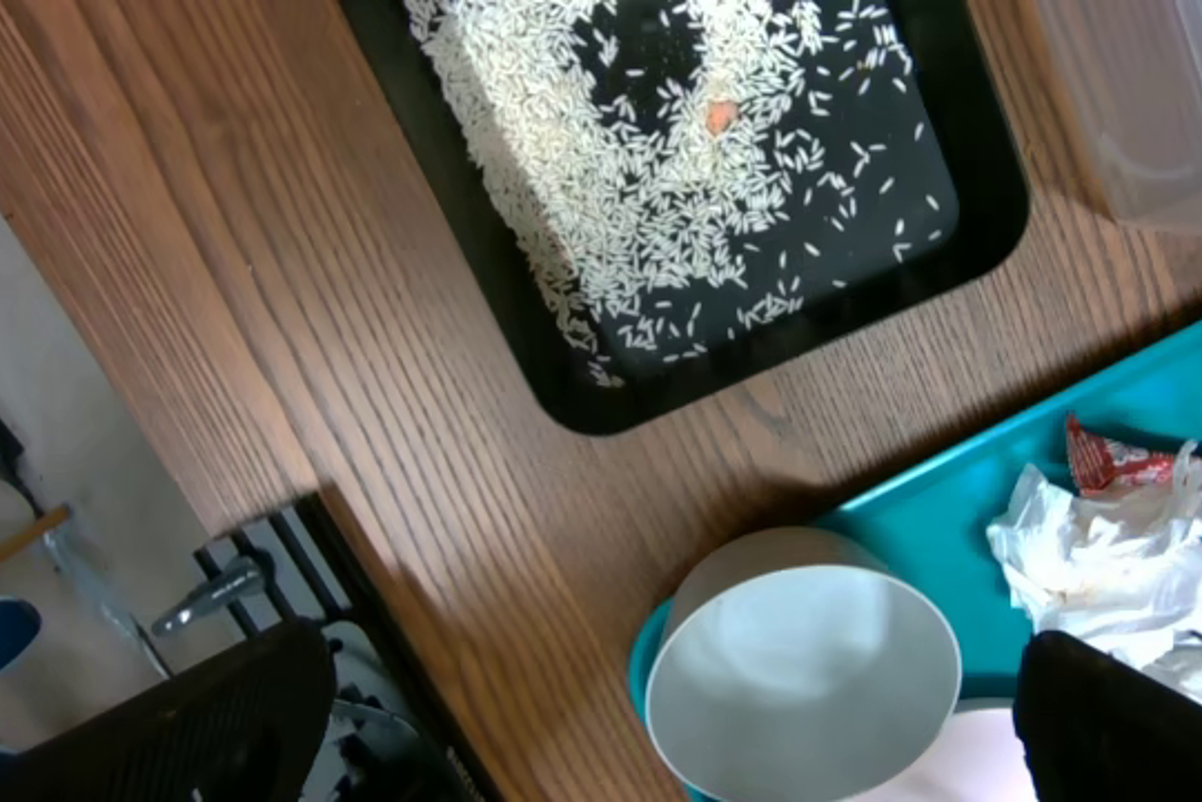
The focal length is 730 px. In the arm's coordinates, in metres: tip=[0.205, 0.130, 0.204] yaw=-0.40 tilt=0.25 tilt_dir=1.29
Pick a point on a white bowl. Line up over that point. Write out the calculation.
White bowl: pixel (804, 676)
Going straight down, the gripper lands at: (688, 385)
Gap right in the picture ≈ 0.054 m
Gap up in the picture ≈ -0.133 m
Picture right, in the arm's axes = (cos(yaw), sin(yaw)) = (cos(-0.40), sin(-0.40)) = (0.921, -0.389)
Picture up, in the arm's axes = (-sin(yaw), cos(yaw)) = (0.389, 0.921)
Move = gap right * picture right + gap up * picture up = 0.054 * (0.921, -0.389) + (-0.133) * (0.389, 0.921) = (-0.002, -0.143) m
Goal = tip + move = (0.205, 0.130) + (-0.002, -0.143) = (0.203, -0.013) m
Distance to move = sqrt((-0.002)^2 + (-0.143)^2) = 0.143 m
Lined up to begin with (within 0.02 m)? 0.143 >= 0.02, so no
